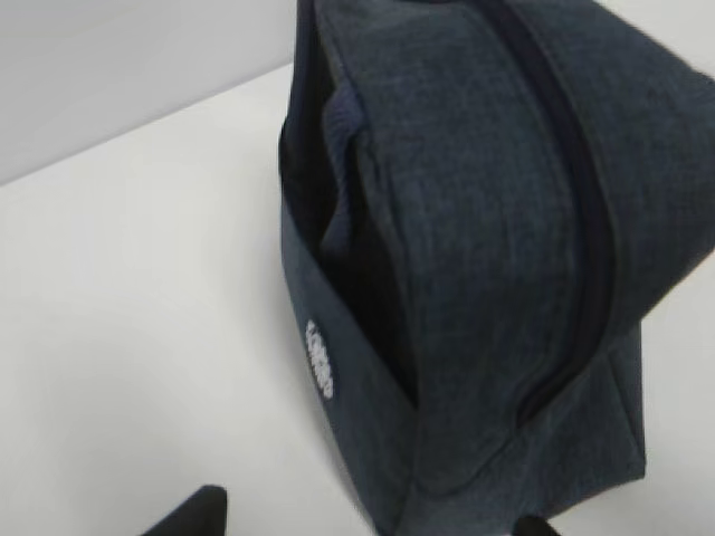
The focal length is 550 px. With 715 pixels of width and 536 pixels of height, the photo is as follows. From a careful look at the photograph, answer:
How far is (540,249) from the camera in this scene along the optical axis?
0.138 meters

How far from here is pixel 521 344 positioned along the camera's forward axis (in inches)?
5.94

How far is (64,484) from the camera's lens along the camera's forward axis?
0.930 feet

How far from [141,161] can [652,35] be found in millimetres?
499

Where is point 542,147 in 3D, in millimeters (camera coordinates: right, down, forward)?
(48, -27, 144)

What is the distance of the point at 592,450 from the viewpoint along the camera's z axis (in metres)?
0.222

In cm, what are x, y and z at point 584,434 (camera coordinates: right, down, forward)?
(8.8, 7.2, 21.6)

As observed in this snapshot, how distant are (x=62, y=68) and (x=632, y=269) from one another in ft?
1.553

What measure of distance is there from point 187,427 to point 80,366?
0.282 ft

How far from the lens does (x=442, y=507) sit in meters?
0.200

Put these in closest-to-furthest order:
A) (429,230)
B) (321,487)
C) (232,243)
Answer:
(429,230) < (321,487) < (232,243)

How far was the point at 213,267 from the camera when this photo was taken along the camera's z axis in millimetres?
381

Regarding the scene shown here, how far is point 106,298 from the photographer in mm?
370

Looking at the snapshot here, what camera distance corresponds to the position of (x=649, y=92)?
15.3cm

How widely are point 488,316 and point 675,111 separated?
0.077m

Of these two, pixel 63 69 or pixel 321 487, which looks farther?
pixel 63 69

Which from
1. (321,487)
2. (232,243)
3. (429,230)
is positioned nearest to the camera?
(429,230)

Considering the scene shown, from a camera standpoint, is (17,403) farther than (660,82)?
Yes

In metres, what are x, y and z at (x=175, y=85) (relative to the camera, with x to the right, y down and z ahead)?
(-0.174, -0.158, 0.530)

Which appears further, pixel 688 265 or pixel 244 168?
pixel 244 168

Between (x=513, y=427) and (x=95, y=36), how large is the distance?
0.456 metres

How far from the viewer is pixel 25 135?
470mm

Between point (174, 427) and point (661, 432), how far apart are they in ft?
0.817
